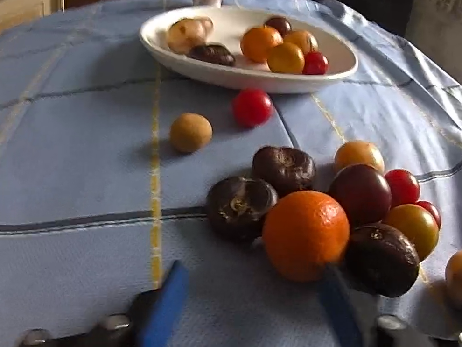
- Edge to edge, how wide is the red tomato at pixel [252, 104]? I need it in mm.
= 32
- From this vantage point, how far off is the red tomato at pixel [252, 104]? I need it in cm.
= 21.3
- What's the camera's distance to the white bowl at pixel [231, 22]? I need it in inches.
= 14.7
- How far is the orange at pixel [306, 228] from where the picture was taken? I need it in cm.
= 12.5
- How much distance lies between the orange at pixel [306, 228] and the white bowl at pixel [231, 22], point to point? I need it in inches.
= 14.8
